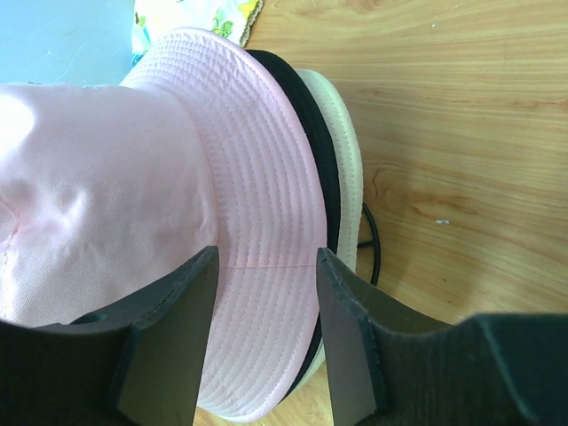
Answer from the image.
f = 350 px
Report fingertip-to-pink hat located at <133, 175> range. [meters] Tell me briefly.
The gap is 0.071 meters.
